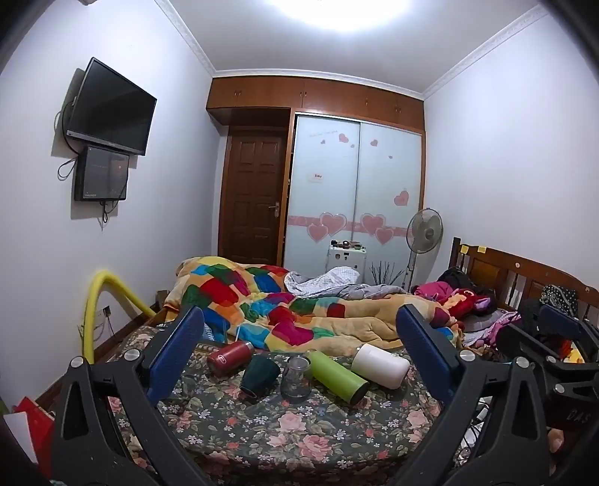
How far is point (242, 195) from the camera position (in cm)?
293.6

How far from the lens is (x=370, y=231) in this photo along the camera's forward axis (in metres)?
2.373

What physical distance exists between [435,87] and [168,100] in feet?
8.729

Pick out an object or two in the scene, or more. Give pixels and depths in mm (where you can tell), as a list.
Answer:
- white bottle (380, 366): 450 mm
- dark green cup (258, 377): 419 mm
- light green bottle (338, 376): 434 mm
- floral bedspread (284, 429): 331 mm
- red bottle (229, 356): 480 mm
- clear glass cup (295, 378)

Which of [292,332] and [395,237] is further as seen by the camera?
[395,237]

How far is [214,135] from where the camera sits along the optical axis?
103.09 inches

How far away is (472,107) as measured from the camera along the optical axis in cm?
126.7

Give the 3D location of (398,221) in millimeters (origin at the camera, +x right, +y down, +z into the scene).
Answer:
(1064, -217, 2351)

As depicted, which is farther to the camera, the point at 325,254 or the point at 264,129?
the point at 264,129

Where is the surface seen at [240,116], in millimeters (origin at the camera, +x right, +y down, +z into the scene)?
(-728, -1519, 2459)

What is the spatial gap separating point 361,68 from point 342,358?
2.567 meters

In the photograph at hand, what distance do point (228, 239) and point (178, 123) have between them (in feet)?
5.591

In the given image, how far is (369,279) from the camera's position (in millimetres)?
2406

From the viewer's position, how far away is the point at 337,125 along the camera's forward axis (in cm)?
224.1

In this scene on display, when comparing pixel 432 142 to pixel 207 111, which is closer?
pixel 432 142

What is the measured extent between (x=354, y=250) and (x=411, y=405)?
5.661ft

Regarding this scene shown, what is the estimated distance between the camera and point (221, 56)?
172.7 cm

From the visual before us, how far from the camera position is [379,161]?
89.59 inches
